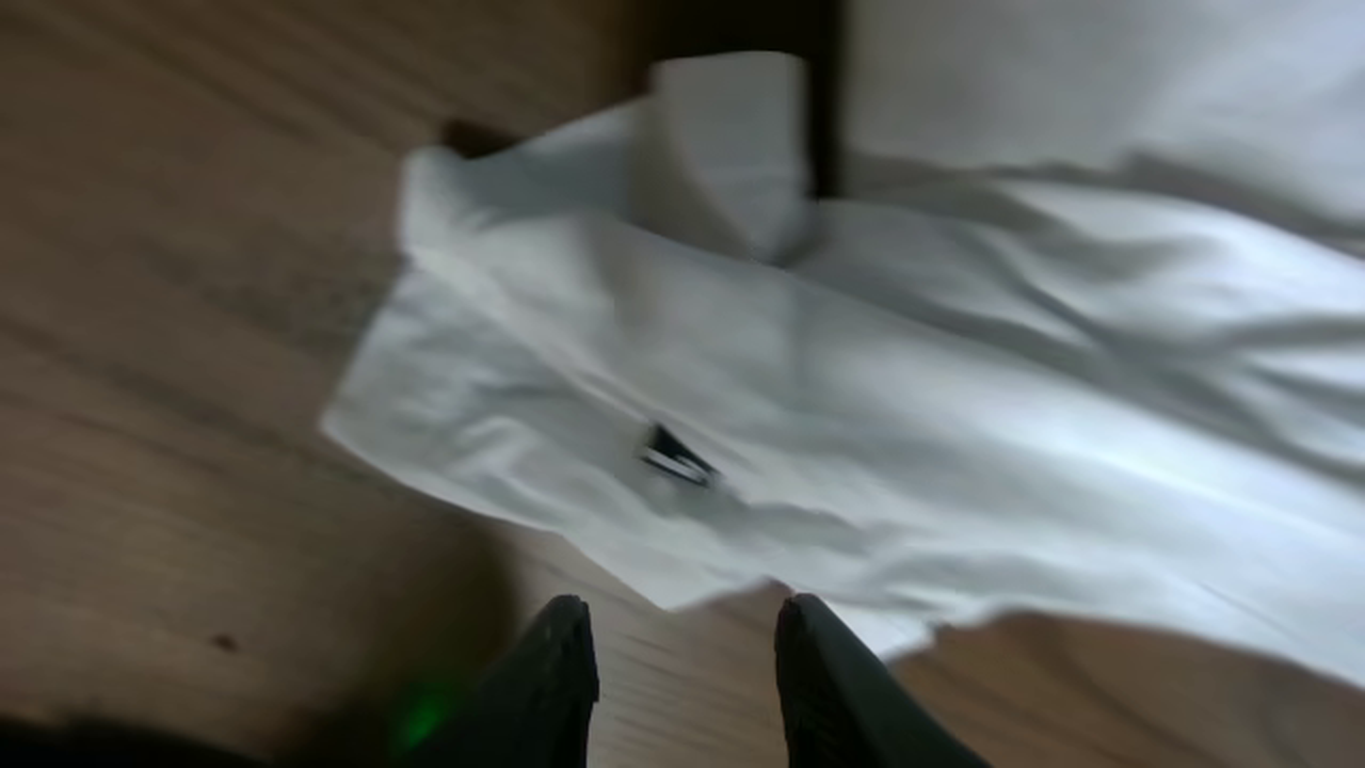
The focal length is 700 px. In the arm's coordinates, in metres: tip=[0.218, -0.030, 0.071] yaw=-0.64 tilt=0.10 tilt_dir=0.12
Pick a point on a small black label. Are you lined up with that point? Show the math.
Small black label: pixel (666, 455)
Spot straight below the gripper: (661, 416)
Offset right in the picture ≈ 0.001 m
Offset up in the picture ≈ -0.013 m
Picture right, in the arm's axes = (cos(yaw), sin(yaw)) = (cos(-0.64), sin(-0.64)) = (0.802, -0.597)
Picture up, in the arm's axes = (-sin(yaw), cos(yaw)) = (0.597, 0.802)
Move = offset right × picture right + offset up × picture up = 0.001 × (0.802, -0.597) + (-0.013) × (0.597, 0.802) = (-0.007, -0.011) m
New position = tip + move = (0.218, -0.030) + (-0.007, -0.011) = (0.211, -0.041) m
Distance to move = √((-0.007)² + (-0.011)²) = 0.013 m
Lined up (within 0.02 m)? 0.013 < 0.02, so yes
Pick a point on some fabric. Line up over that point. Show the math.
Fabric: pixel (1016, 408)
Spot straight below the gripper: (661, 416)
Offset right in the picture ≈ 0.084 m
Offset up in the picture ≈ 0.001 m
Picture right, in the arm's axes = (cos(yaw), sin(yaw)) = (cos(-0.64), sin(-0.64)) = (0.802, -0.597)
Picture up, in the arm's axes = (-sin(yaw), cos(yaw)) = (0.597, 0.802)
Move = offset right × picture right + offset up × picture up = 0.084 × (0.802, -0.597) + 0.001 × (0.597, 0.802) = (0.068, -0.049) m
New position = tip + move = (0.218, -0.030) + (0.068, -0.049) = (0.286, -0.079) m
Distance to move = √(0.068² + (-0.049)²) = 0.084 m
Lined up before moving (within 0.02 m)? 0.084 ≥ 0.02, so no
